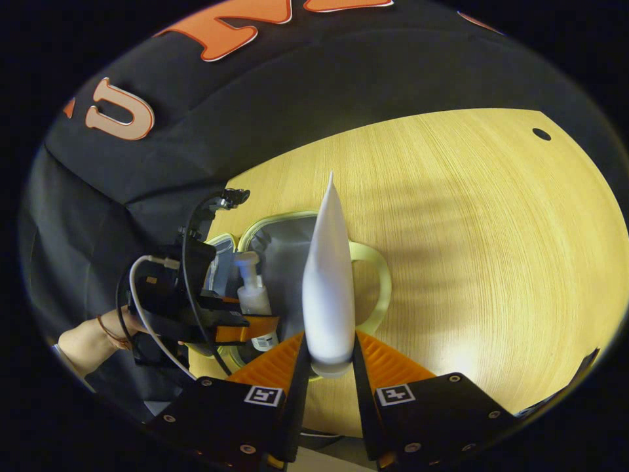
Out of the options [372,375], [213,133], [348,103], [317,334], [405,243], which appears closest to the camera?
[372,375]

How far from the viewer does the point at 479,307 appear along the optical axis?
218mm

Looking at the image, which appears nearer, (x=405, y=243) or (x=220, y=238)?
(x=405, y=243)

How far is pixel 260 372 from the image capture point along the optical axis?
3.34 inches

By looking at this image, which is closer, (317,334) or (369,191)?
(317,334)

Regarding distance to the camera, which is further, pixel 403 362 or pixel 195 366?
pixel 195 366

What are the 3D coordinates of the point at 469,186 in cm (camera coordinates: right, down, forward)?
(28.1, -10.6, 30.0)

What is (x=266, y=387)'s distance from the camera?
66 mm

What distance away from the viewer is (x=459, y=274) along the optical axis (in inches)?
10.22

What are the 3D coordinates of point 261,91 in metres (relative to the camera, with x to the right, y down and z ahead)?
(-0.116, -0.345, 0.335)

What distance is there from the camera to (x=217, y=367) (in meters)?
0.370

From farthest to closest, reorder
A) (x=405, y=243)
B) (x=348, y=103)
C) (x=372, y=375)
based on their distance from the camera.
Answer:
(x=348, y=103) > (x=405, y=243) > (x=372, y=375)

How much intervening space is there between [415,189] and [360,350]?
0.345m

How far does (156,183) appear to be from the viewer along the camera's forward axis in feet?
1.763

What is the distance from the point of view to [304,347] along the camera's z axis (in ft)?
0.380

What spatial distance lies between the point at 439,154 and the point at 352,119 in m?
0.232

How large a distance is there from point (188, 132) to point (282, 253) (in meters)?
0.428

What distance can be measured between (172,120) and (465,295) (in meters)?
0.715

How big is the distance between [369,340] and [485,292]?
9.37 inches

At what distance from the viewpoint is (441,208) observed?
1.034ft

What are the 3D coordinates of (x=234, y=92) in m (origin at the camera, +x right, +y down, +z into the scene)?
(-0.174, -0.345, 0.324)

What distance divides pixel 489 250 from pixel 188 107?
673mm

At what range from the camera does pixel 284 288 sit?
0.371 m
